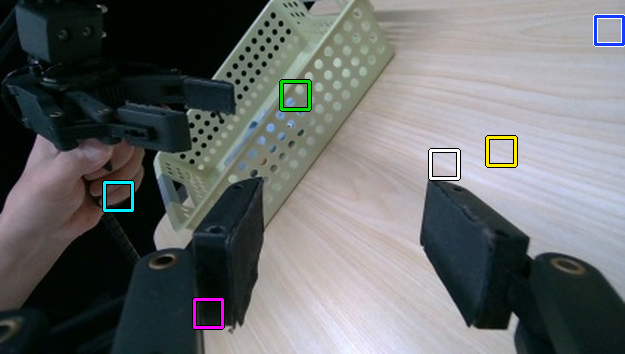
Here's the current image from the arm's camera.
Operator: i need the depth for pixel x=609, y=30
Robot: The z-distance from the camera to pixel x=609, y=30 is 211 mm.
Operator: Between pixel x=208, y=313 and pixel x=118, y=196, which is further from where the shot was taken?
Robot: As for pixel x=118, y=196 and pixel x=208, y=313, the farther away is pixel x=118, y=196.
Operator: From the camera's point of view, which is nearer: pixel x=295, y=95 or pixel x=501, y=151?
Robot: For pixel x=295, y=95 versus pixel x=501, y=151, closer to the camera is pixel x=501, y=151.
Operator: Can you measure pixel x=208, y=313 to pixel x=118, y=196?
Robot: Between pixel x=208, y=313 and pixel x=118, y=196, the distance is 235 mm.
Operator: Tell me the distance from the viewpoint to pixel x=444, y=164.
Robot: In this image, the depth of pixel x=444, y=164 is roughly 244 mm.
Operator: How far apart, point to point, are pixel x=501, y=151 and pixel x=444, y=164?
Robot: As the crow flies, pixel x=501, y=151 to pixel x=444, y=164 is 39 mm.
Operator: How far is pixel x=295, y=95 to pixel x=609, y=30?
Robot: A straight line from pixel x=295, y=95 to pixel x=609, y=30 would be 231 mm long.
